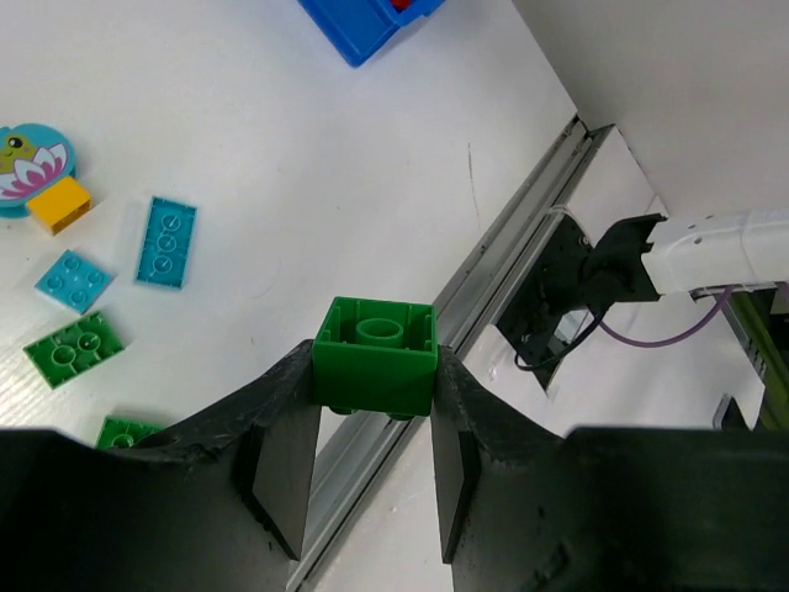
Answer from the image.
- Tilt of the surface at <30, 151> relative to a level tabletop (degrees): 0
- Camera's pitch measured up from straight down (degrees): 34
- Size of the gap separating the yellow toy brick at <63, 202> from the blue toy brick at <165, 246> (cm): 3.7
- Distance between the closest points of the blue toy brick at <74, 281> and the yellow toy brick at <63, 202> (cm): 1.5
